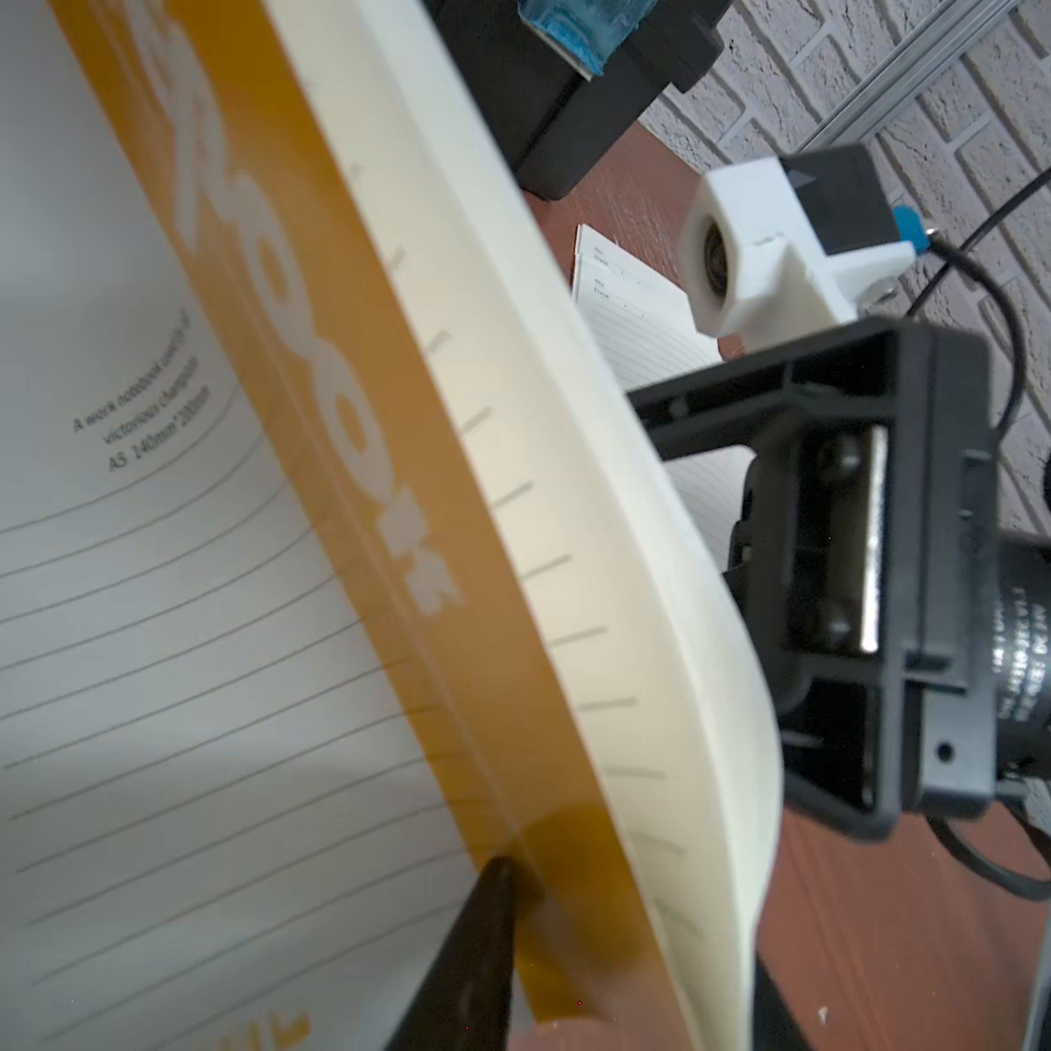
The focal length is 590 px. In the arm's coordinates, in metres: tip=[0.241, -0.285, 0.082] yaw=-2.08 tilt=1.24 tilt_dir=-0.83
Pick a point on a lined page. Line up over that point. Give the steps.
Lined page: pixel (213, 870)
Going straight down, the gripper lands at: (395, 920)
Error right in the image ≈ -0.041 m
Error up in the image ≈ 0.005 m
Image right, in the arm's axes = (cos(yaw), sin(yaw)) = (cos(-2.08), sin(-2.08)) = (-0.487, -0.873)
Image up, in the arm's axes = (-sin(yaw), cos(yaw)) = (0.873, -0.487)
Move = error right × image right + error up × image up = -0.041 × (-0.487, -0.873) + 0.005 × (0.873, -0.487) = (0.024, 0.033) m
New position = tip + move = (0.241, -0.285) + (0.024, 0.033) = (0.265, -0.252) m
Distance to move = √(0.024² + 0.033²) = 0.041 m
Lined up to begin with (within 0.02 m)? 0.041 ≥ 0.02, so no
